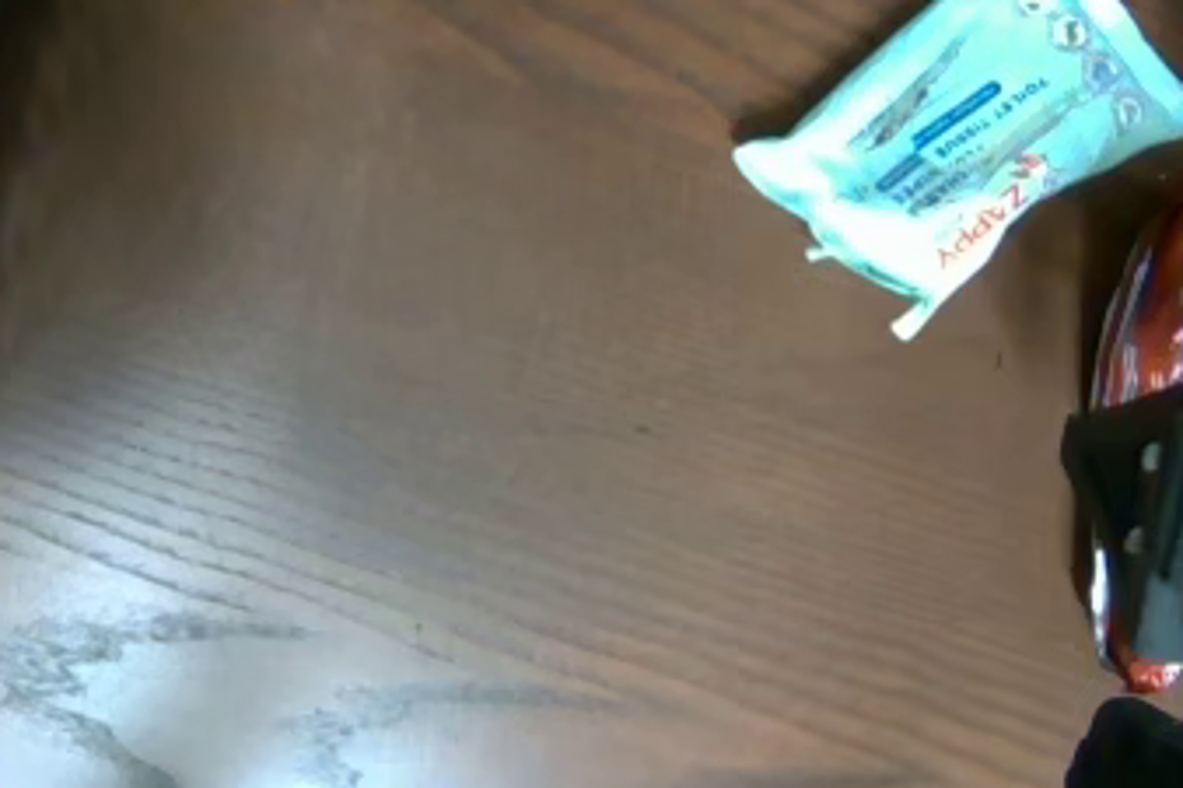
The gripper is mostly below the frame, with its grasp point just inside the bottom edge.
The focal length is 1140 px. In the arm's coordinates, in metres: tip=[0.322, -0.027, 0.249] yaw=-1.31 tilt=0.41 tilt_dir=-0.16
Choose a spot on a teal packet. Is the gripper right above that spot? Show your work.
Teal packet: at (1016, 92)
Where the gripper would land: (370, 397)
Error right in the image ≈ 0.189 m
Error up in the image ≈ 0.095 m
Image right, in the arm's axes = (cos(yaw), sin(yaw)) = (cos(-1.31), sin(-1.31)) = (0.258, -0.966)
Image up, in the arm's axes = (-sin(yaw), cos(yaw)) = (0.966, 0.258)
Move = error right × image right + error up × image up = 0.189 × (0.258, -0.966) + 0.095 × (0.966, 0.258) = (0.141, -0.158) m
New position = tip + move = (0.322, -0.027) + (0.141, -0.158) = (0.463, -0.185) m
Distance to move = √(0.141² + (-0.158)²) = 0.212 m
Lined up (within 0.02 m)? 0.212 ≥ 0.02, so no
